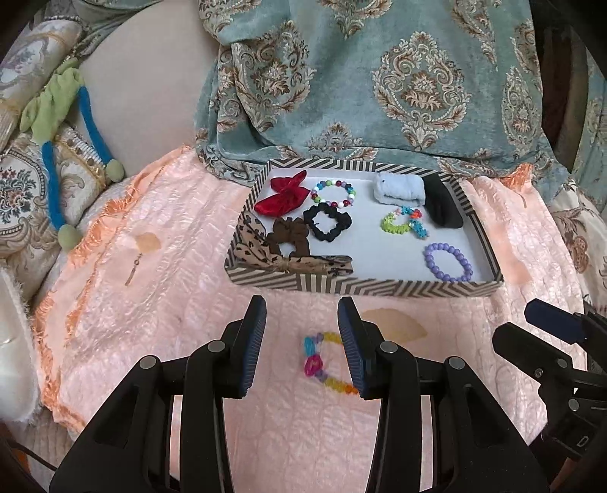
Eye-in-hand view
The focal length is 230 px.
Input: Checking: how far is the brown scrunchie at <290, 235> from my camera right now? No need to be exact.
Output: I'd say 29 centimetres.
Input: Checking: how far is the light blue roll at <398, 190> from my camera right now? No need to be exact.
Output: I'd say 32 centimetres.
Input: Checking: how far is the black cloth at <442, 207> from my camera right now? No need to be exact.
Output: I'd say 29 centimetres.
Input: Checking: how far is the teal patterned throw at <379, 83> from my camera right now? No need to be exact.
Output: I'd say 35 centimetres.
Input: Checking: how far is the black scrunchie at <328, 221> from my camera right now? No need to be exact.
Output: I'd say 32 centimetres.
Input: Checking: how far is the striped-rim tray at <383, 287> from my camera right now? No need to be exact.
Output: I'd say 23 centimetres.
